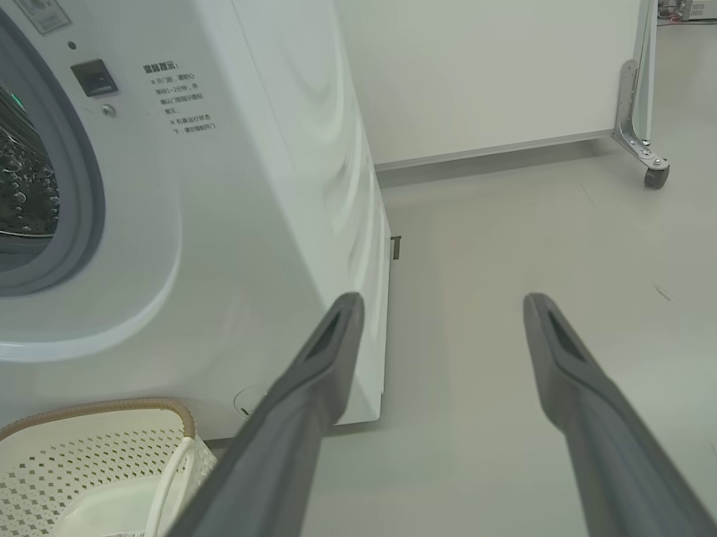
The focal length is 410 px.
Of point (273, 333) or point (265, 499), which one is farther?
point (273, 333)

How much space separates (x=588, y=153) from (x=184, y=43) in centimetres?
109.6

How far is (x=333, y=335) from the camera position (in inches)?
3.84

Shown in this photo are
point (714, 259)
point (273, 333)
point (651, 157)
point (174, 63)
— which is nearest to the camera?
point (174, 63)

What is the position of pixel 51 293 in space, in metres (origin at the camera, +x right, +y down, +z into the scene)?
(-0.305, 0.026, 0.451)

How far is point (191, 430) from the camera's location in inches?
18.19

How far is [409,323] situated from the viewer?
2.403 ft

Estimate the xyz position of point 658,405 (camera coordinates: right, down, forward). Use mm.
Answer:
(397, 182, 472)

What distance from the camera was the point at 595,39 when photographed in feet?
2.818

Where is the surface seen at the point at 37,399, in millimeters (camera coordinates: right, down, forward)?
(-388, 161, 537)

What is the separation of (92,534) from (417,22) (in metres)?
1.055

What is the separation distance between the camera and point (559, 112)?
3.146 feet

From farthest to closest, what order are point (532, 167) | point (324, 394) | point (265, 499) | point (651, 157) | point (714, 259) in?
point (532, 167), point (651, 157), point (714, 259), point (324, 394), point (265, 499)

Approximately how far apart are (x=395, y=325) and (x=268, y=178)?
45.8cm

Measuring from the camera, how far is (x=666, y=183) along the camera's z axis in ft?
2.831

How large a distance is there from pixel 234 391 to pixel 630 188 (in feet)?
3.076

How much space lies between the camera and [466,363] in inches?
24.59

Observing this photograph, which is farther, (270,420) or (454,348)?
(454,348)

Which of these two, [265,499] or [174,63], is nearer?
[265,499]

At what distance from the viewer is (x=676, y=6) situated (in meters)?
2.282

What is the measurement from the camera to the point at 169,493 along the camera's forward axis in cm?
42.0

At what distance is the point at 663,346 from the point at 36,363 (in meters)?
0.810

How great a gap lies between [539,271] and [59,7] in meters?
0.722
